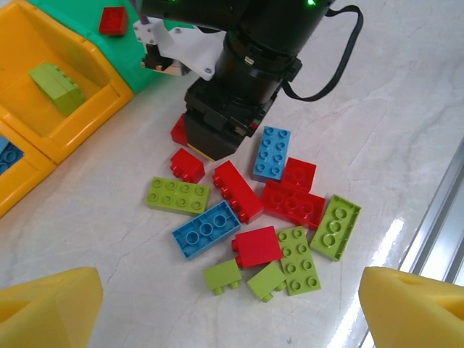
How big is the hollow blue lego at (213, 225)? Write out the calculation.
Real size ≈ 6.3 cm
Opposite edges: (180, 246), (233, 213)
Size in the image = √((233 - 180)² + (246 - 213)²) = 62 px
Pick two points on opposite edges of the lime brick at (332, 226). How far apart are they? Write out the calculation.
Real size ≈ 3.1 cm
Opposite edges: (322, 221), (350, 234)
Size in the image = √((350 - 322)² + (234 - 221)²) = 31 px
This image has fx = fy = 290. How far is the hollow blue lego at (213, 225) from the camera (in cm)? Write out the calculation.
Depth = focal length · real size / size in the image = 290 · 6.3 / 62 = 29.5 cm
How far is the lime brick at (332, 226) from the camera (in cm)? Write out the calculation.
Depth = focal length · real size / size in the image = 290 · 3.1 / 31 = 29.0 cm
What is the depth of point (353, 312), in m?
0.271
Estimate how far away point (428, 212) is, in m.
0.309
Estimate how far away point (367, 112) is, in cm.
36.3
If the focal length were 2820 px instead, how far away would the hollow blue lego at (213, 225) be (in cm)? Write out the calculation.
Depth = focal length · real size / size in the image = 2820 · 6.3 / 62 = 286.5 cm
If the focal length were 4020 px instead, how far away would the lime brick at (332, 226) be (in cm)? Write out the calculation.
Depth = focal length · real size / size in the image = 4020 · 3.1 / 31 = 402.0 cm
